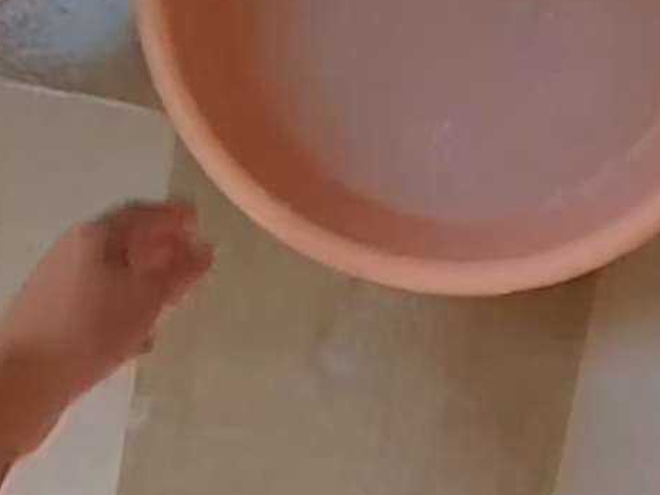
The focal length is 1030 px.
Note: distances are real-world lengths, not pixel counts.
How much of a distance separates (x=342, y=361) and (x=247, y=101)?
0.199 m

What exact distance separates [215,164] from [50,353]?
20.3 centimetres

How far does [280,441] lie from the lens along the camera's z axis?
0.741 metres

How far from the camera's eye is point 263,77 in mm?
643

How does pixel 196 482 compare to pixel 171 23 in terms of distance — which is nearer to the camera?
pixel 171 23

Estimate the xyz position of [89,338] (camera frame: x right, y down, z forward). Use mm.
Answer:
(-87, 32, 388)

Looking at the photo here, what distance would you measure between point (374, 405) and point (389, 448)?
0.031 meters

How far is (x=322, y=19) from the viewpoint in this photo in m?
0.635

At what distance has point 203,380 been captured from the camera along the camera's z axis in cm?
74.0

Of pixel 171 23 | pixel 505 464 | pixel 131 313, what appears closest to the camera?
pixel 131 313

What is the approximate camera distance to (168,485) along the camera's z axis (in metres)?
0.753

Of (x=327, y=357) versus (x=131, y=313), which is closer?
(x=131, y=313)

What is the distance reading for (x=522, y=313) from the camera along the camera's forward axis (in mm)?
700

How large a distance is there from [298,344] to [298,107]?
0.575 ft

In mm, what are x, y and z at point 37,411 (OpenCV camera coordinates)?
(-101, 56, 377)

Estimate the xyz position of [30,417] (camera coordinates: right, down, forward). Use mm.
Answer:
(-103, 58, 375)

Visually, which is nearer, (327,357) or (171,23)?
(171,23)

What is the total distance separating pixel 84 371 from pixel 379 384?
14.19 inches

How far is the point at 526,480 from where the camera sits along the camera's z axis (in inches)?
27.77

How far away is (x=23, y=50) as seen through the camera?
737mm

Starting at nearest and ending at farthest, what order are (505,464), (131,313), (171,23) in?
(131,313) < (171,23) < (505,464)

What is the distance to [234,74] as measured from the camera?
2.097ft

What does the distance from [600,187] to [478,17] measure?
0.427ft
